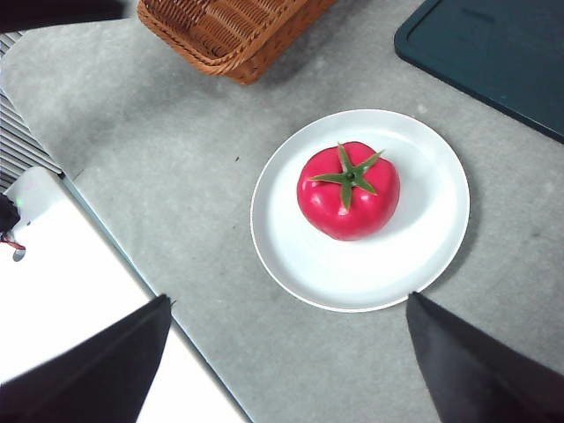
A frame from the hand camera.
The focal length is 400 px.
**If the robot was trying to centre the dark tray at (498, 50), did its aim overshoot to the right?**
no

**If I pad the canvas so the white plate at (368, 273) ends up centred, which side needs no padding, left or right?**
left

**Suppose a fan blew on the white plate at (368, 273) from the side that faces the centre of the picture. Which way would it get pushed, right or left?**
right

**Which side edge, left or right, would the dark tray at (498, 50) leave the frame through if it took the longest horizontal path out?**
left

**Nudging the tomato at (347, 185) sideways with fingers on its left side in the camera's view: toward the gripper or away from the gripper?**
away from the gripper

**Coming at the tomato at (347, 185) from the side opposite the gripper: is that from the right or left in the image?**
right

